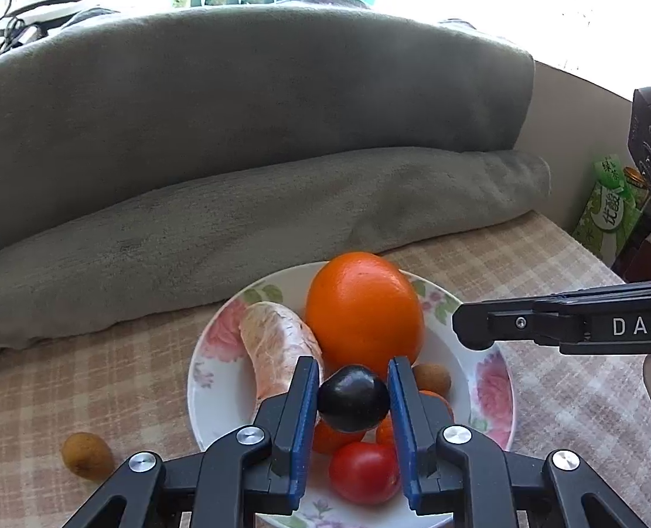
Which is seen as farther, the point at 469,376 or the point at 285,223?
the point at 285,223

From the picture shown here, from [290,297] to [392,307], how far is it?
7.7 cm

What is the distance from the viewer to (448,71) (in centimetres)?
28.7

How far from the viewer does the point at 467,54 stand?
28.2 centimetres

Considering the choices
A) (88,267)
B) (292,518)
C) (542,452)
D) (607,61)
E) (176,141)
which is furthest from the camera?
(607,61)

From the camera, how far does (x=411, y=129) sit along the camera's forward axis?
1.021 ft

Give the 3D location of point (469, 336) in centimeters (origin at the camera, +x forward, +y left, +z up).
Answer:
(16.6, -7.1, -3.6)

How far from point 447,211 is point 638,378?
0.778 feet

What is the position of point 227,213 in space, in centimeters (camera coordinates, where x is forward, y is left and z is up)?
(24.9, 7.0, 3.6)

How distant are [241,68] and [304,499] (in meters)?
0.26

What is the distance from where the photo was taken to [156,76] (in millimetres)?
193

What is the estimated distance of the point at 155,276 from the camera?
0.22 meters

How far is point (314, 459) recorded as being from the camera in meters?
0.16

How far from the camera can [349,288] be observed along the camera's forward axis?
185 mm

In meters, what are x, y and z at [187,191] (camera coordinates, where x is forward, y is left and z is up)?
(0.238, 0.097, 0.051)

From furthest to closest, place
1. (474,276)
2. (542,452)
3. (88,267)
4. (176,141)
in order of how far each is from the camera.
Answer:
(474,276) → (176,141) → (88,267) → (542,452)

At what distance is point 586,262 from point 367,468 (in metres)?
0.35

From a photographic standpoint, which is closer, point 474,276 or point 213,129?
point 213,129

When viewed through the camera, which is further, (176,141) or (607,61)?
(607,61)

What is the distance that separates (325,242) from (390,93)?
0.14 m

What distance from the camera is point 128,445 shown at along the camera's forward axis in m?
0.17

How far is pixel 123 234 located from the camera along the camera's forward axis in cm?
21.1

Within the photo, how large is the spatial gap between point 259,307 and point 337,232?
0.11m
